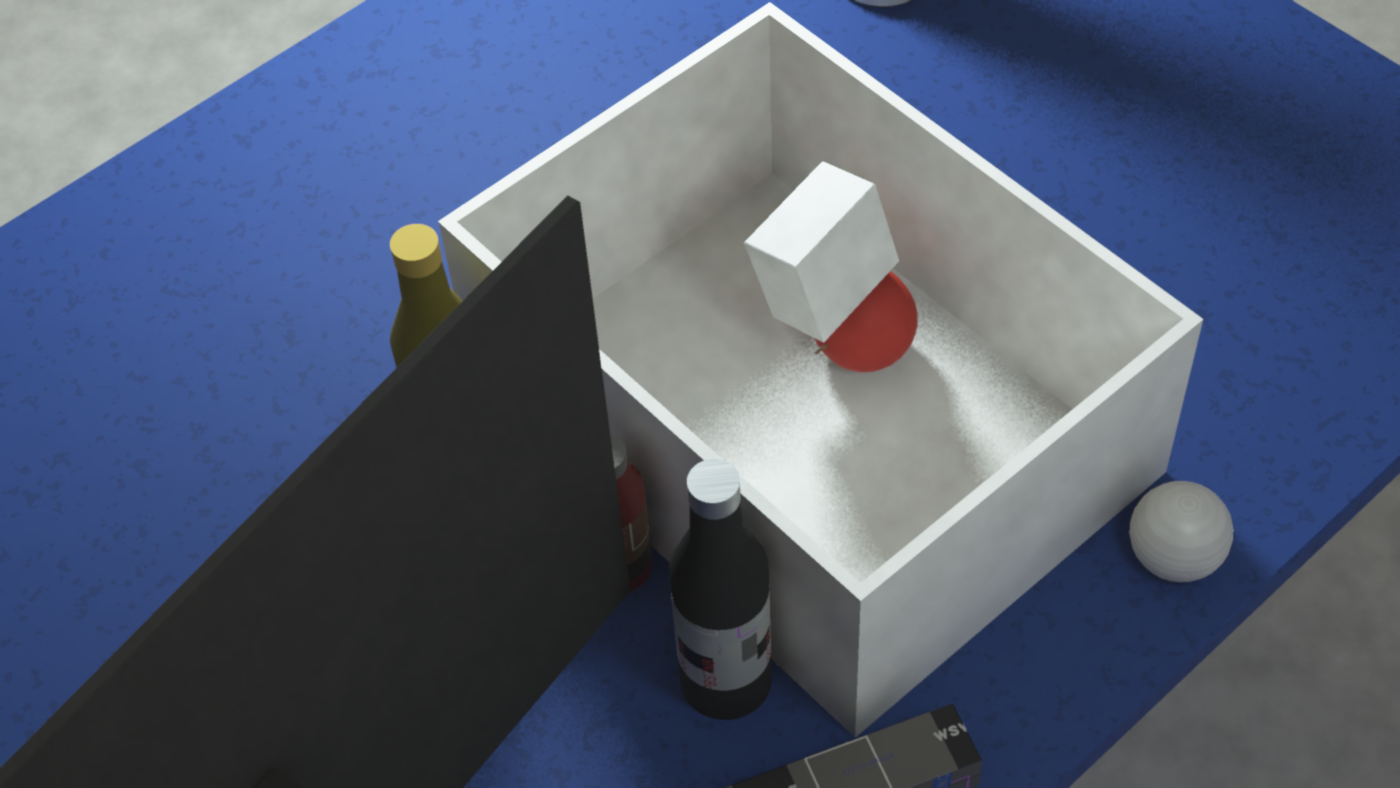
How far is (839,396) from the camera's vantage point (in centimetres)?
150.6

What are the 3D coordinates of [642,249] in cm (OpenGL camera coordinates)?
(-4.3, 10.8, -157.5)

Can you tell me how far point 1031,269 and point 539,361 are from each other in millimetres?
469

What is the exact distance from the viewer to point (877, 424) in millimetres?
1491

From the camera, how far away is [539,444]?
3.691 ft

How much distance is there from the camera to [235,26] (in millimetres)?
2666

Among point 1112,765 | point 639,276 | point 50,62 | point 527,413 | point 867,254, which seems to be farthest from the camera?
point 50,62

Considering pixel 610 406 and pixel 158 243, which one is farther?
pixel 158 243

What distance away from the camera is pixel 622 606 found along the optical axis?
1.414 meters

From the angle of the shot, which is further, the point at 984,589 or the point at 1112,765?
the point at 1112,765

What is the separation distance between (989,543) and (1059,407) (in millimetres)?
221

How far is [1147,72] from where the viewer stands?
168.9 centimetres

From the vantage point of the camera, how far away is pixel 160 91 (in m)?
2.603

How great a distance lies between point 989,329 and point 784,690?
1.049ft

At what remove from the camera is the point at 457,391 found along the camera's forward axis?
1.022 metres

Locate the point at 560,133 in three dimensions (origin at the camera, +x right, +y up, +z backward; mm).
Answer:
(-111, 207, -1675)

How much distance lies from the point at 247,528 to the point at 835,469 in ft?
2.019
